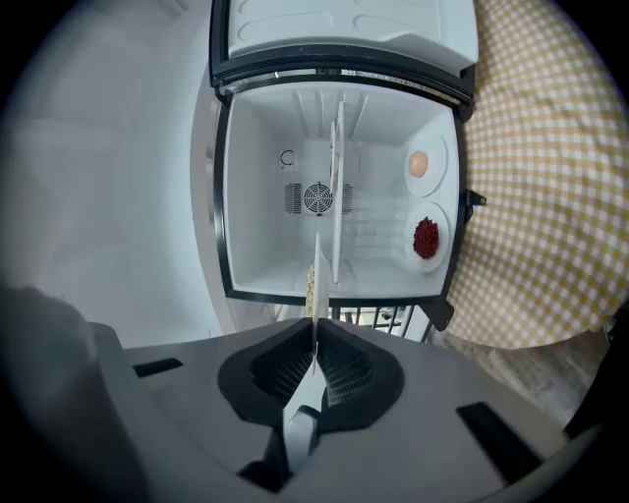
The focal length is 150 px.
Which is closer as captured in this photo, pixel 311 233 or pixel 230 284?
pixel 230 284

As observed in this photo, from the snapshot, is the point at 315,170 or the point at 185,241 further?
the point at 185,241

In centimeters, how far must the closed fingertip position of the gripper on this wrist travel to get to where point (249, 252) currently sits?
24.4

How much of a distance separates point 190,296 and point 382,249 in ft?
6.073

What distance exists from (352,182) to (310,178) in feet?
0.399

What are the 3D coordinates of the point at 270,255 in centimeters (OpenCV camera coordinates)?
(-12.6, 2.3, 40.9)

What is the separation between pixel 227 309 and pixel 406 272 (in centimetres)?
179.5

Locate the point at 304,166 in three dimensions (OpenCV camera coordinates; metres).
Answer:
(-0.032, -0.234, 0.396)

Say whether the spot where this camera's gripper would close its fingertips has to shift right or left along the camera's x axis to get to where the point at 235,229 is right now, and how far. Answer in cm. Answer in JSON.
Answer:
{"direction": "left", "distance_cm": 14.2}

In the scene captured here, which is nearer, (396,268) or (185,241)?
(396,268)

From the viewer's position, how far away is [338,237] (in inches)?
10.67

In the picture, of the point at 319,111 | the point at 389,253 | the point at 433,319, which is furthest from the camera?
the point at 389,253

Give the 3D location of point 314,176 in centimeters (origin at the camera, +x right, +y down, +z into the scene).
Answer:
(-0.4, -20.4, 40.1)

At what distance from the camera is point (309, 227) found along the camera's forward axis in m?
0.440

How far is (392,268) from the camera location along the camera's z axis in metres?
0.353

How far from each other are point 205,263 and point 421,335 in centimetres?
217.4

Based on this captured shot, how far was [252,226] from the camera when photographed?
312mm

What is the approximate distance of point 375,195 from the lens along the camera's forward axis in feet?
1.323

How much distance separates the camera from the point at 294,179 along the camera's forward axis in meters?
0.408

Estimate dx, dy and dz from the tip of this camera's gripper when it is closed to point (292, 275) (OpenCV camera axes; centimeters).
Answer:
(-4.3, 0.8, 21.2)

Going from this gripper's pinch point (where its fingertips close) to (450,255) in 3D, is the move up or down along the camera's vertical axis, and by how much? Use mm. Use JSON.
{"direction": "up", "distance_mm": 38}

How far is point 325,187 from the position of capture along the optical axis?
1.313 ft

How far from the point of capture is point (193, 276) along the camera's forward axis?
1203 mm

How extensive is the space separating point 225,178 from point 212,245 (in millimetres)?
1370

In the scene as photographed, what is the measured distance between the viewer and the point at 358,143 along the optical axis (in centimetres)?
36.8

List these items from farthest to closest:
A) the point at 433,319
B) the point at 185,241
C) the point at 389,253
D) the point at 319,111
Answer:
the point at 185,241 > the point at 389,253 > the point at 433,319 > the point at 319,111

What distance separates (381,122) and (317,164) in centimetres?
19.9
